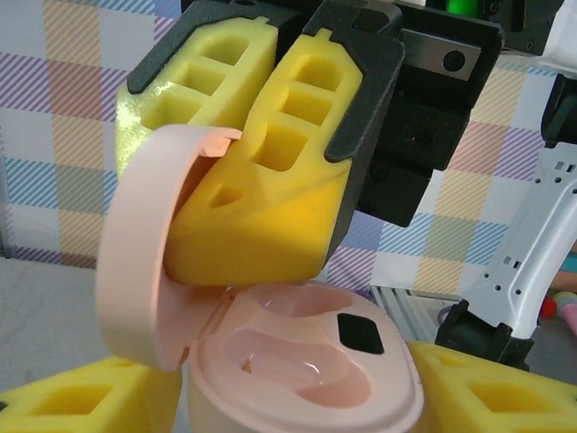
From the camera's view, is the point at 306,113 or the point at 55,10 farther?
the point at 55,10

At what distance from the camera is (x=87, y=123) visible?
0.650 meters

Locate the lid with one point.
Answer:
[143, 249]

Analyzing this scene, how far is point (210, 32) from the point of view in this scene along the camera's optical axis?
0.093 metres

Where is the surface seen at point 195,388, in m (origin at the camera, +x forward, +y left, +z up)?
(0.062, 0.016, -0.029)

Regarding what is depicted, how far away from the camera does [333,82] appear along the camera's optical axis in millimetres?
87

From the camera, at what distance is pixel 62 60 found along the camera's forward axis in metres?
0.615

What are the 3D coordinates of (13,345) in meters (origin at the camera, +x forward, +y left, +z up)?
(0.462, 0.346, -0.163)

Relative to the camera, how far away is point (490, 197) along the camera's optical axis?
695mm

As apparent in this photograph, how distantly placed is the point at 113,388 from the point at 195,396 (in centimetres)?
1.6

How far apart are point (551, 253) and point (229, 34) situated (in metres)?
0.389

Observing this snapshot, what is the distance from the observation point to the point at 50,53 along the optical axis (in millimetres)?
612

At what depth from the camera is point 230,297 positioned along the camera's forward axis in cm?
8.0

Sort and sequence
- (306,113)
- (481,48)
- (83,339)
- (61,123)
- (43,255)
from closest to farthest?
(306,113) < (481,48) < (83,339) < (61,123) < (43,255)

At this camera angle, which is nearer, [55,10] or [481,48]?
[481,48]

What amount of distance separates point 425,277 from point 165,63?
0.743m

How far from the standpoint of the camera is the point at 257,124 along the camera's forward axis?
0.253ft
